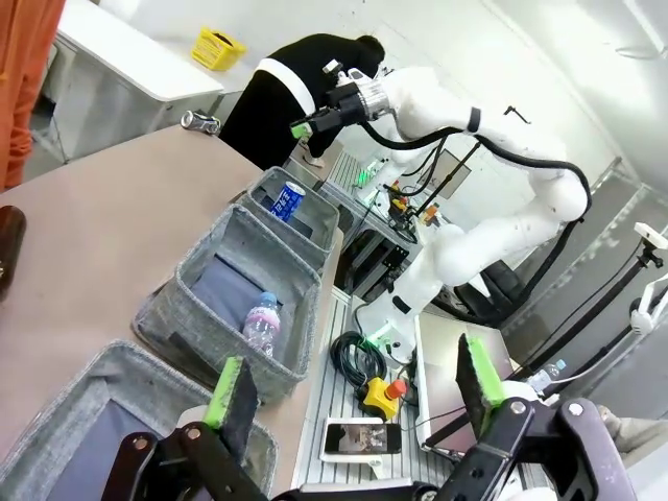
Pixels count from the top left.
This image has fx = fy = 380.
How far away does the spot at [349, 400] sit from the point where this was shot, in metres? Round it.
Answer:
0.84 metres.
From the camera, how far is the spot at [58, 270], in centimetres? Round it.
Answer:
43 centimetres.
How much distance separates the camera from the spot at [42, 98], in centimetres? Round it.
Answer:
177 centimetres.
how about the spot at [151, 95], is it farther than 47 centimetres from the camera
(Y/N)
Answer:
Y.
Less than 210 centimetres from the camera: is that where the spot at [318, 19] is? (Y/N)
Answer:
N.
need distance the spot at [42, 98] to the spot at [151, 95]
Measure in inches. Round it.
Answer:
62 inches.
